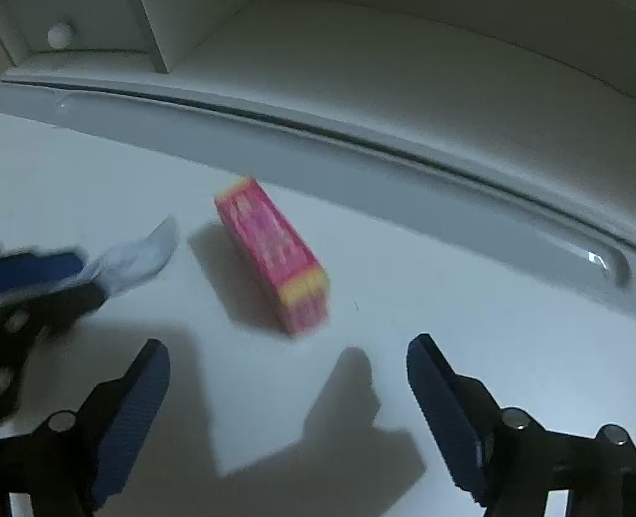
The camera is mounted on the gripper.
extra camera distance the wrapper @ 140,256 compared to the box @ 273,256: 4.2 centimetres
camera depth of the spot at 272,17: 27.6 centimetres
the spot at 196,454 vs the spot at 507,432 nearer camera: The spot at 507,432
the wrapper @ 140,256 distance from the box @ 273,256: 7.9 centimetres
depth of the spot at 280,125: 21.2 centimetres
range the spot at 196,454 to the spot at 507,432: 11.4 centimetres
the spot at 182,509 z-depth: 11.9 centimetres
